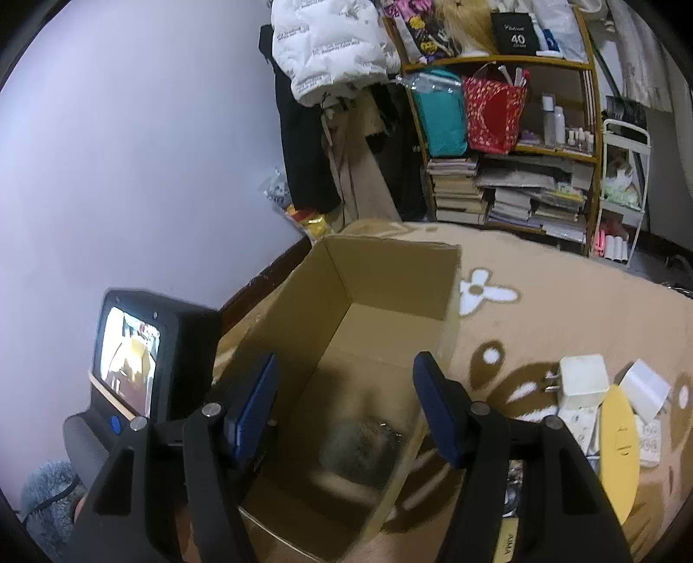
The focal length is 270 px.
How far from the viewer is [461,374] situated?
0.24 m

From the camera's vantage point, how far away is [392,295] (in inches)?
11.69

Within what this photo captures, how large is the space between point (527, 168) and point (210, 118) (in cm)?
124.7

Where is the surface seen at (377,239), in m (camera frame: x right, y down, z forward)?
(0.029, -0.045, 0.249)

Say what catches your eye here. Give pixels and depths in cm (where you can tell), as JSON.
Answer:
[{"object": "crowded bookshelf", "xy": [511, 182], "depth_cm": 77.9}, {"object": "white plug adapter", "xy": [581, 381]}, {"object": "carpet", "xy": [542, 277], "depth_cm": 28.7}, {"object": "open cardboard box", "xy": [342, 277], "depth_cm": 31.1}]

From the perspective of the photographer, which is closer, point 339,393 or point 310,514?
point 310,514

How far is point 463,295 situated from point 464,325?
1.92 inches

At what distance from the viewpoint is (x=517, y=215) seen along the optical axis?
2.739 ft

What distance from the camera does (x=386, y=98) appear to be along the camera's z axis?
0.89 meters

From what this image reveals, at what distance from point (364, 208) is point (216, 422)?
3.604 feet

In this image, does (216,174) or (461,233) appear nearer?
(461,233)

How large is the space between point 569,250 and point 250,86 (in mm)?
1493

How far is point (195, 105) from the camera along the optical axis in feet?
2.47

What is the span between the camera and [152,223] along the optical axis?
0.81 metres

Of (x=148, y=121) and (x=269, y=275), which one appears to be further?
(x=269, y=275)

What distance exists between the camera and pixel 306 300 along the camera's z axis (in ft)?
0.88

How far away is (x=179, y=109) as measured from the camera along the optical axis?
0.72 meters

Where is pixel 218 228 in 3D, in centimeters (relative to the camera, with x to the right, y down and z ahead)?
(-53.7, -24.8, 101.6)
